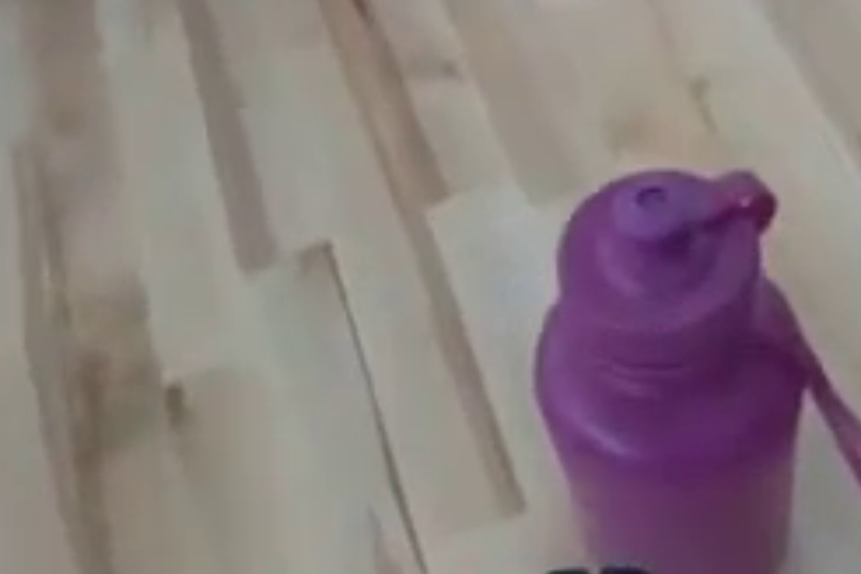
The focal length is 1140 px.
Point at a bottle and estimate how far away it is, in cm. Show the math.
Location: (680, 432)
Edge pixels: (563, 465), (810, 347)
Size in the image = sqrt((810 - 563)^2 + (465 - 347)^2) = 274 px
Physical size ≈ 6.8 cm
Depth = focal length * physical size / size in the image = 1140 * 6.8 / 274 = 28.3 cm
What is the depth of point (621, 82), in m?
0.518
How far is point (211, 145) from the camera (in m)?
0.546
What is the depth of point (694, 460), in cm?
27.4
